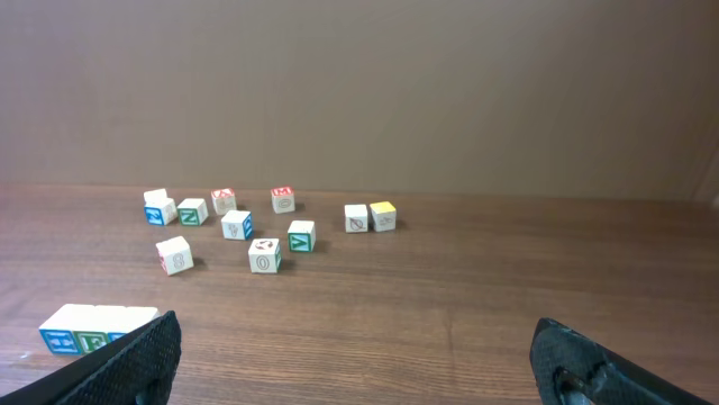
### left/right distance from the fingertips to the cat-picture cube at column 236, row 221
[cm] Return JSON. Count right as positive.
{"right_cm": -16.2}

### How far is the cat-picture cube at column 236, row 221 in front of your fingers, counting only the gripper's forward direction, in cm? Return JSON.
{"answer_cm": 35.7}

